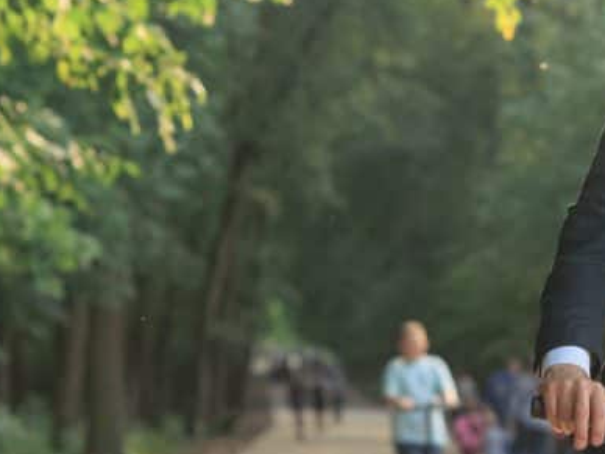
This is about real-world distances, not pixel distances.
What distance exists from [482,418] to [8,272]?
8.10m

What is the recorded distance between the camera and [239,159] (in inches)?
1682

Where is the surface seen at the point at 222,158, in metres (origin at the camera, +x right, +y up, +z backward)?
(-1.21, 1.03, -39.76)

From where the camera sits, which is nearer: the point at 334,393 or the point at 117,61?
the point at 117,61

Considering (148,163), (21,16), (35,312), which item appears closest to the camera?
(21,16)

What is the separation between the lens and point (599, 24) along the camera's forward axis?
3261 cm

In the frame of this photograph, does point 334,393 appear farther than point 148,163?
Yes

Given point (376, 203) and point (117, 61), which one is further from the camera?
point (376, 203)

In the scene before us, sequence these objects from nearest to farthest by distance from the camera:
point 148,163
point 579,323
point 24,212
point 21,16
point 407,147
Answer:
point 579,323 < point 21,16 < point 24,212 < point 148,163 < point 407,147

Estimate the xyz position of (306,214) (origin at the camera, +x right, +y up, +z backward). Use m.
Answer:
(0.07, 0.24, -50.20)

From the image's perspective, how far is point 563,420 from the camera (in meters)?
4.07

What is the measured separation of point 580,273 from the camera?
14.4ft

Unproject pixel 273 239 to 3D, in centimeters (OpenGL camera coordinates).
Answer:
(-60, -26, -5532)

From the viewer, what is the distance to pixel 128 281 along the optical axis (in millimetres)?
32250

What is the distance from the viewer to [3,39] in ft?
46.1

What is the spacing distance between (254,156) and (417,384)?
23.4m

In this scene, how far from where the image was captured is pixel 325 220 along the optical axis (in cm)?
5264

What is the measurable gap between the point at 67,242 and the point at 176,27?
5258mm

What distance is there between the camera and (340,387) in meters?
77.5

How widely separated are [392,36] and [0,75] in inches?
785

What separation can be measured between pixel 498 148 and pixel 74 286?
16.2 meters

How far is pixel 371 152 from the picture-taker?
51.3 meters

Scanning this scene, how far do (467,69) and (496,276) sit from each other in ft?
45.0
